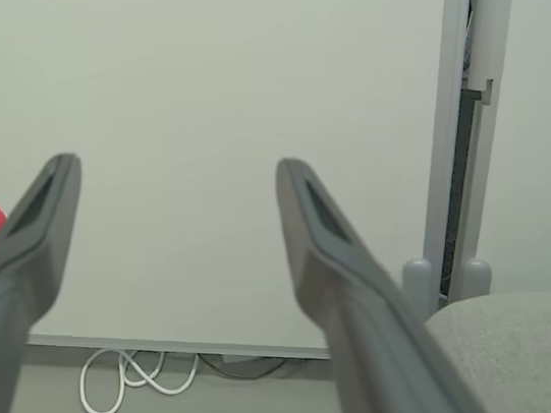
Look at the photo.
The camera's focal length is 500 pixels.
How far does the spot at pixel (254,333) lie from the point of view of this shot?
84.3 centimetres.
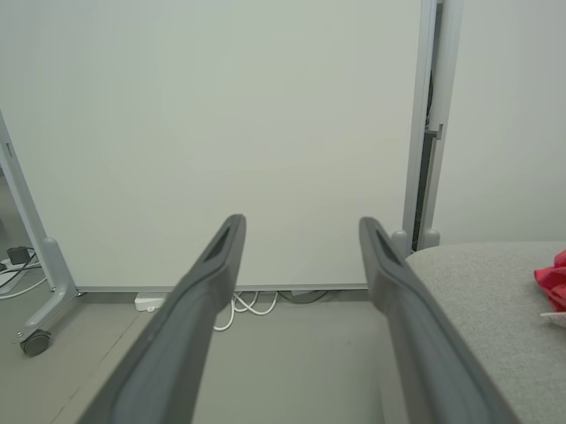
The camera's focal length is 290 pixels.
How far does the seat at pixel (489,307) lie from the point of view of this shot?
30.3 centimetres.
